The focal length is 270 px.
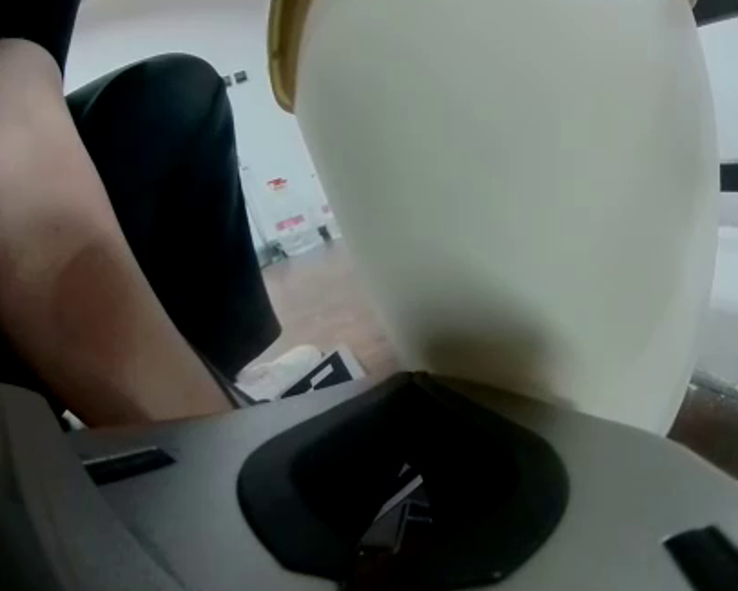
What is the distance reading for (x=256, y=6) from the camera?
1510 mm

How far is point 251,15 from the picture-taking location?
1538 millimetres

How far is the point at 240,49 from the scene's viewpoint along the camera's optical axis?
1649 mm

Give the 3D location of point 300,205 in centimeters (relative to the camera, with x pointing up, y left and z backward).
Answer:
(68.3, 55.5, -207.0)

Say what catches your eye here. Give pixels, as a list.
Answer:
- bin wall [506,133]

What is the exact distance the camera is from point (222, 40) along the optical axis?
1.584 m

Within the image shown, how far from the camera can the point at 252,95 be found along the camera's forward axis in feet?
5.949

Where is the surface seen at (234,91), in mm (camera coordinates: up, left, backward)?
(1572, 1168, -1773)

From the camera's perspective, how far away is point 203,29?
150.8cm

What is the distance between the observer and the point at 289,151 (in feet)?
6.621

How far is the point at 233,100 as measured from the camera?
5.902 feet
